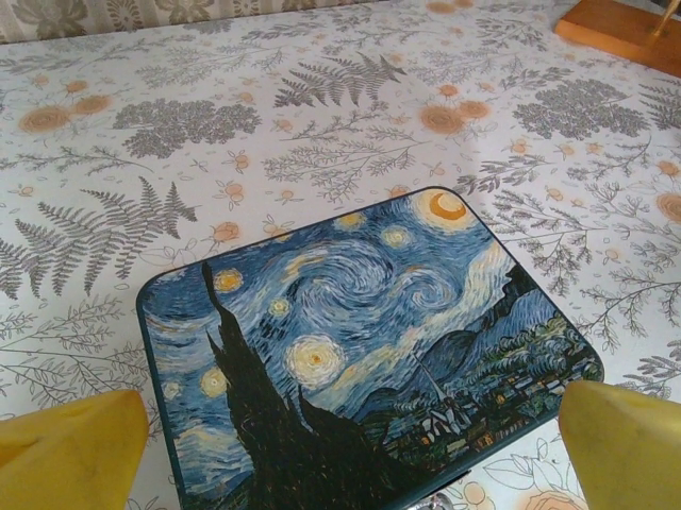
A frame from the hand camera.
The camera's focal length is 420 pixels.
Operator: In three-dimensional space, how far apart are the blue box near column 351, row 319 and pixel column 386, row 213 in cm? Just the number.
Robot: 6.7
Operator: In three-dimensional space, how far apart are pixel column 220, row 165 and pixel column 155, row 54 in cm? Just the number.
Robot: 20.4
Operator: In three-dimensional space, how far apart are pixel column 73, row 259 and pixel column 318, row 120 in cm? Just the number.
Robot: 23.6
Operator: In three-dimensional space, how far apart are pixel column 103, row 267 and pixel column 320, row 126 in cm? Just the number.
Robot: 21.9
